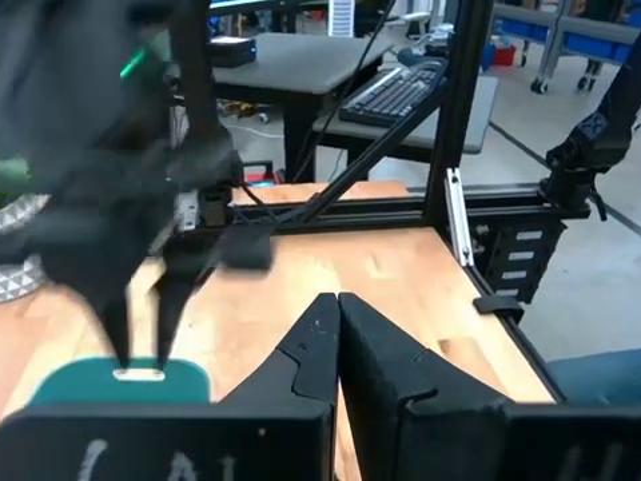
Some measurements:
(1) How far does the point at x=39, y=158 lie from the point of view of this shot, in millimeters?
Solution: Depth: 179 millimeters.
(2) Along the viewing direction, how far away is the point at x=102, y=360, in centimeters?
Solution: Roughly 38.3 centimeters.
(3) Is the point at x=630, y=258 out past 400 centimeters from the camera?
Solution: no
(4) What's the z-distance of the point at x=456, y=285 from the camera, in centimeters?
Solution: The point at x=456, y=285 sits about 63.0 centimeters away.
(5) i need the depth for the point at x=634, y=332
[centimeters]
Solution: That's 188.1 centimeters.
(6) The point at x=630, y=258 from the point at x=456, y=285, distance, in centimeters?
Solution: 223.4 centimeters or so.
